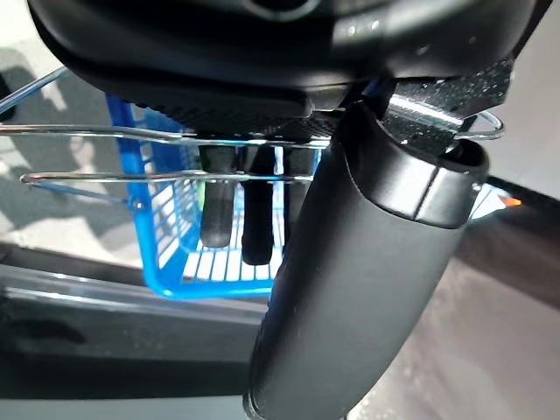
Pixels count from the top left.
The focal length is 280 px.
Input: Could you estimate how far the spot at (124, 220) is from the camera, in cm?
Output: 65.9
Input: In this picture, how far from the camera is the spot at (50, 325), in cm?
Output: 57.6
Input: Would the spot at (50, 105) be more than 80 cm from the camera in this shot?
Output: no
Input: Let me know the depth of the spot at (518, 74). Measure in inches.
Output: 23.1
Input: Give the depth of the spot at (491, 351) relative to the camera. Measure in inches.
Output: 27.6
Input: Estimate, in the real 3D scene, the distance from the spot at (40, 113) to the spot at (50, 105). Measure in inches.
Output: 0.9
